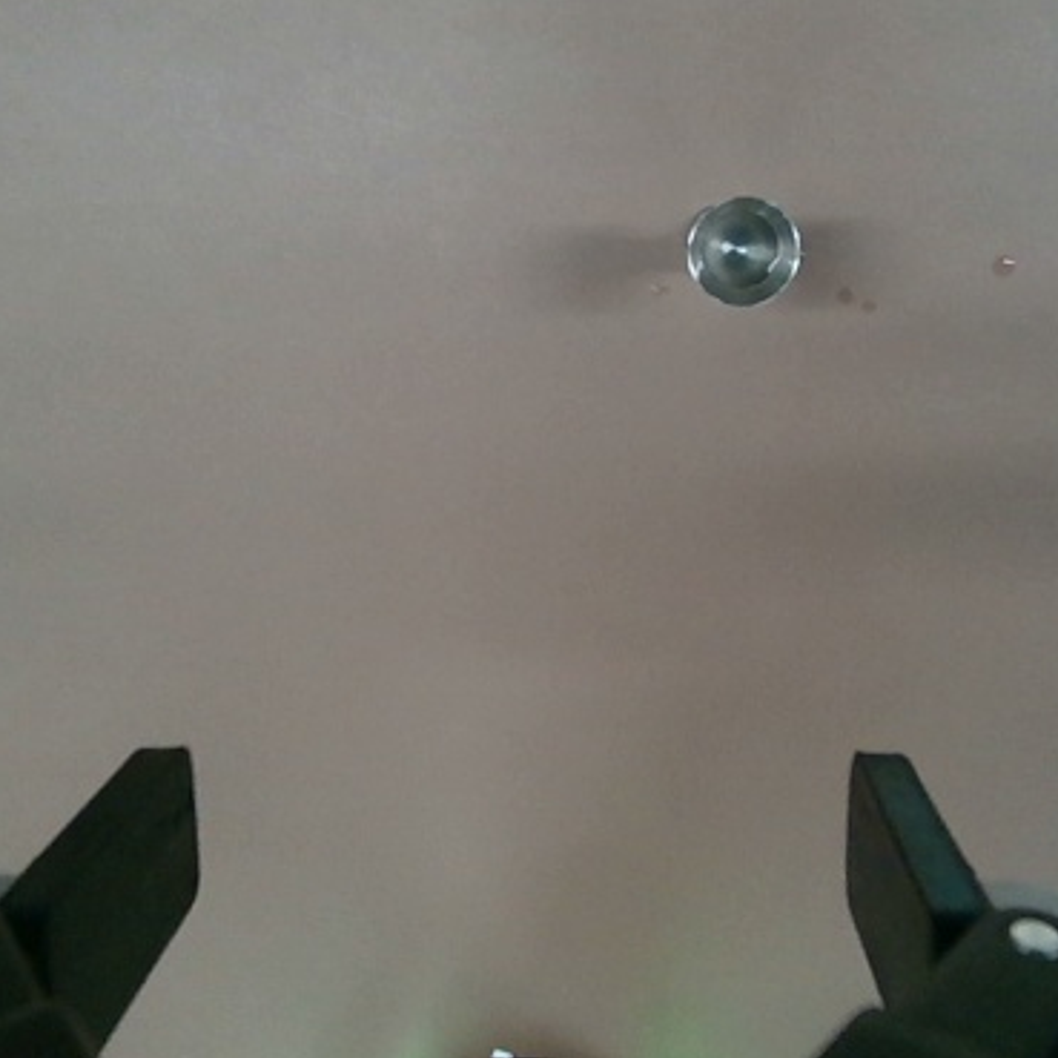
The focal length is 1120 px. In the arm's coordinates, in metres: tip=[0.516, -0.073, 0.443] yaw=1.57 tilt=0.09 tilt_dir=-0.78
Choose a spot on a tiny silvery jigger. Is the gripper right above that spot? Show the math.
Tiny silvery jigger: pixel (744, 250)
Going straight down, the gripper lands at: (622, 390)
Error right in the image ≈ 0.059 m
Error up in the image ≈ 0.077 m
Image right, in the arm's axes = (cos(yaw), sin(yaw)) = (cos(1.57), sin(1.57)) = (0.001, 1.000)
Image up, in the arm's axes = (-sin(yaw), cos(yaw)) = (-1.000, 0.001)
Move = error right × image right + error up × image up = 0.059 × (0.001, 1.000) + 0.077 × (-1.000, 0.001) = (-0.077, 0.059) m
Target = tip + move = (0.516, -0.073) + (-0.077, 0.059) = (0.439, -0.014) m
Distance to move = √((-0.077)² + 0.059²) = 0.097 m
Lined up (within 0.02 m)? 0.097 ≥ 0.02, so no
